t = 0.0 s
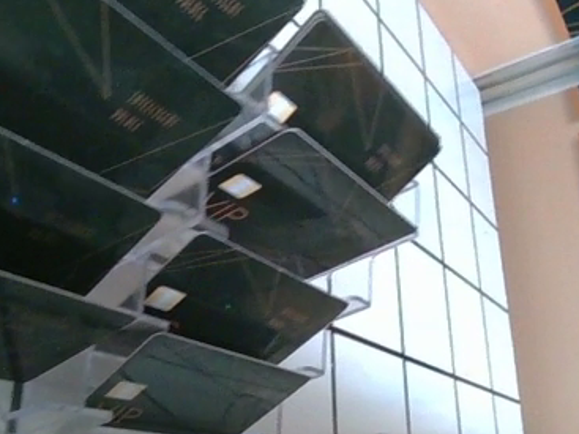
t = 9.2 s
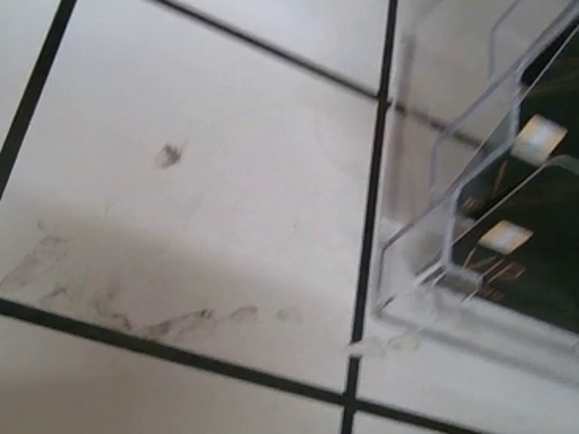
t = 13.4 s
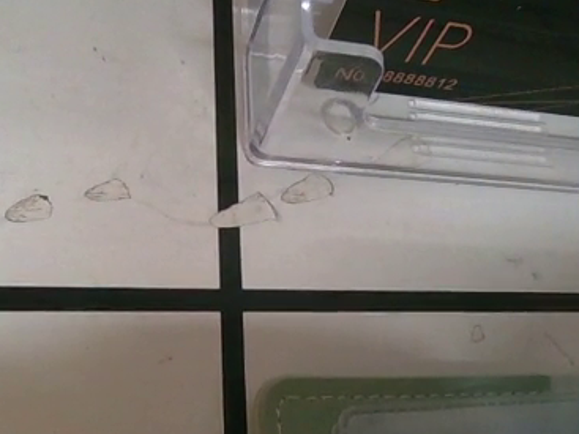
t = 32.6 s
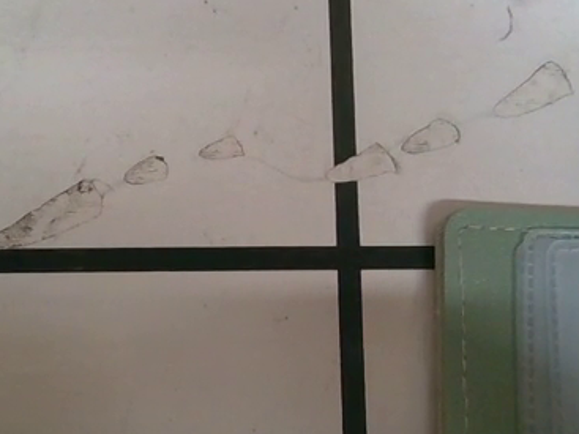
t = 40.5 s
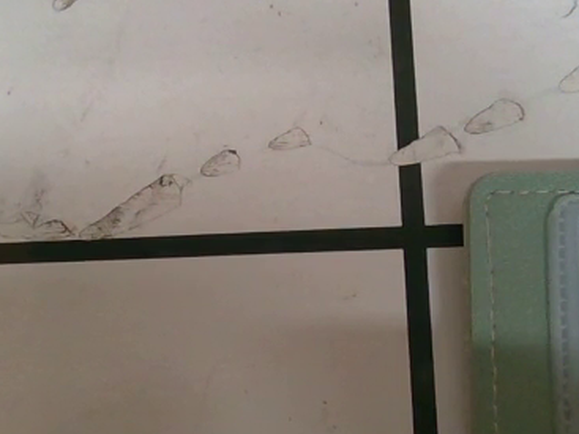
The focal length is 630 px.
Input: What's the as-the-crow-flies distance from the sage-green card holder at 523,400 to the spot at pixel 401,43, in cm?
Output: 6.6 centimeters
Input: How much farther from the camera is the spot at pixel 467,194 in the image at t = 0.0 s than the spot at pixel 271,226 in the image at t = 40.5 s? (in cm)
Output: 56.7 centimeters
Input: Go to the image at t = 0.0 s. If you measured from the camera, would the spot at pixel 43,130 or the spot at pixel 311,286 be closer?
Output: the spot at pixel 43,130
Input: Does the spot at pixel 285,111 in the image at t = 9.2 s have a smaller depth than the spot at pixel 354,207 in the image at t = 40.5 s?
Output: no
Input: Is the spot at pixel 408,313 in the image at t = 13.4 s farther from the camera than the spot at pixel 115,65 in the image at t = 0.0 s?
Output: no
